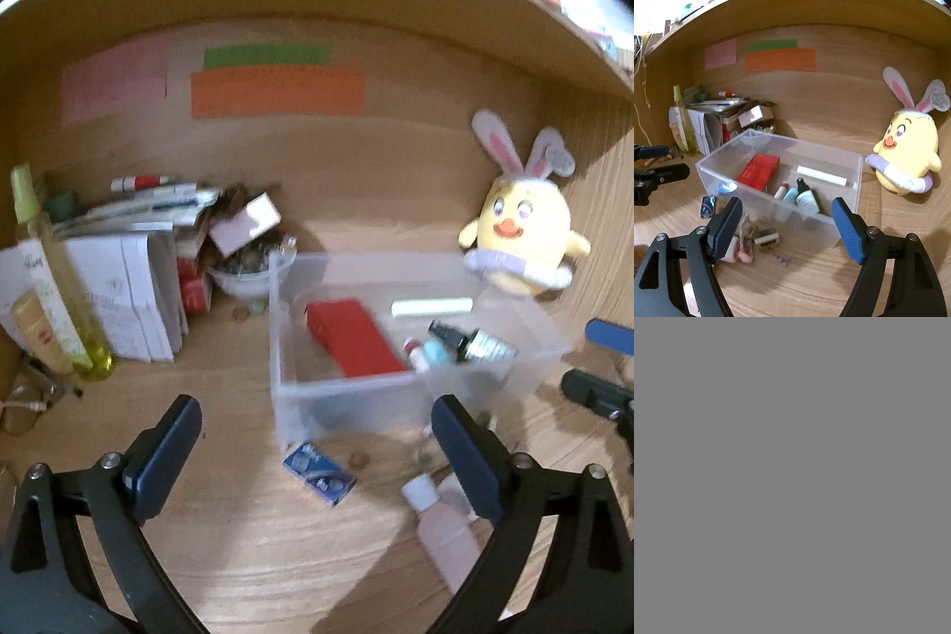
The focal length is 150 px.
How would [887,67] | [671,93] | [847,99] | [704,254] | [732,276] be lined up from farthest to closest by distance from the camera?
[671,93], [847,99], [887,67], [732,276], [704,254]

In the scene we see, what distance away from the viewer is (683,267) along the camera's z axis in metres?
0.135

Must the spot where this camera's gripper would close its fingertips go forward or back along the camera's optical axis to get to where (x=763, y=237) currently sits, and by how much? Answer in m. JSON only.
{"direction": "forward", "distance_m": 0.053}

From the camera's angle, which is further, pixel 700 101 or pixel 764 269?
pixel 700 101

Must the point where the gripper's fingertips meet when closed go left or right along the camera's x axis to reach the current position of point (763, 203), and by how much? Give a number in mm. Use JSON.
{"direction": "left", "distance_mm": 33}

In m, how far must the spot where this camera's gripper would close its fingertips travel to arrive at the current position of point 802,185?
0.130

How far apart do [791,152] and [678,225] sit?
0.911 feet

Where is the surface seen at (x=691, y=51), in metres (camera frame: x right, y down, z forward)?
(-0.383, -0.421, 0.372)

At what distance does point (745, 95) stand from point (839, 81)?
0.923ft

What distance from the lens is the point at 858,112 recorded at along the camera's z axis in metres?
0.348

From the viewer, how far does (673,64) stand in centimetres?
33.0

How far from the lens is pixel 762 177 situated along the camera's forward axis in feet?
0.915

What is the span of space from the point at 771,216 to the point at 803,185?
0.264 ft

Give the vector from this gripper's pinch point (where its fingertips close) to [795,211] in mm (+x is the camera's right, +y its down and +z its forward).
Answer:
(8, 22, 40)

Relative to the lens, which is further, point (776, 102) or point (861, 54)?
point (776, 102)

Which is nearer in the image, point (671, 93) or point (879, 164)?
point (879, 164)

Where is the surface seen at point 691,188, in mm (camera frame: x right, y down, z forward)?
(-226, 67, 278)

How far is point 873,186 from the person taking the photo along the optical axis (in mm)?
301

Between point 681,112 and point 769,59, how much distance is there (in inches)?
11.14

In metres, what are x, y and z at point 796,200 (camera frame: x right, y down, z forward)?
(0.006, 0.067, 0.234)

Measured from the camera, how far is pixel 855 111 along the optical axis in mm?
349

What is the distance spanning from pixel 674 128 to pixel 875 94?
57.0cm

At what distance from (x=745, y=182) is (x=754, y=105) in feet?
0.703

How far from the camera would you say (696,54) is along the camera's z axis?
0.384m

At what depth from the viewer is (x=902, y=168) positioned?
8.47 inches

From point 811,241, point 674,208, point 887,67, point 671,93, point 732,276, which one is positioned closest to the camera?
point 732,276

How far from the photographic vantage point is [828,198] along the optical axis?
0.896 feet
